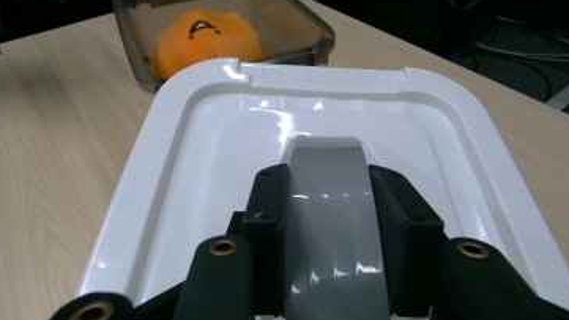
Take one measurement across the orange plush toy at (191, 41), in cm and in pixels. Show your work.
Physical size ≈ 10.8 cm
Opposite edges: (154, 49), (255, 28)
Size in the image = sqrt((255 - 154)^2 + (49 - 28)^2) = 103 px
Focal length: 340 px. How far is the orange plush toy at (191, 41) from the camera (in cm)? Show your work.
Distance = focal length * physical size / size in the image = 340 * 10.8 / 103 = 35.7 cm
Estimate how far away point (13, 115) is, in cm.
42.6
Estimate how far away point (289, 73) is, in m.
0.185
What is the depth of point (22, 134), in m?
0.402
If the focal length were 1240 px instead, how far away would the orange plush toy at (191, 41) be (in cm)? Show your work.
Distance = focal length * physical size / size in the image = 1240 * 10.8 / 103 = 130.0 cm
